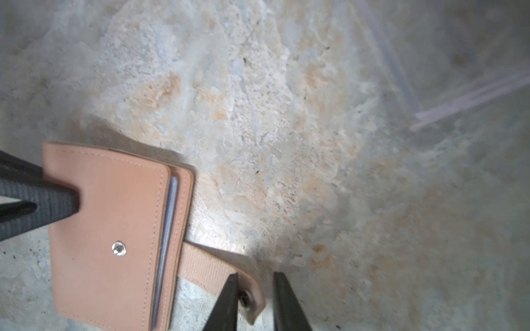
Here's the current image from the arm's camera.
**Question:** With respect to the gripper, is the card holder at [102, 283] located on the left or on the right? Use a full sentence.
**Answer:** Relative to the end effector, the card holder falls on the left.

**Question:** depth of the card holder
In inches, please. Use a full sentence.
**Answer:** Looking through the camera, the card holder is about 4.5 inches away.

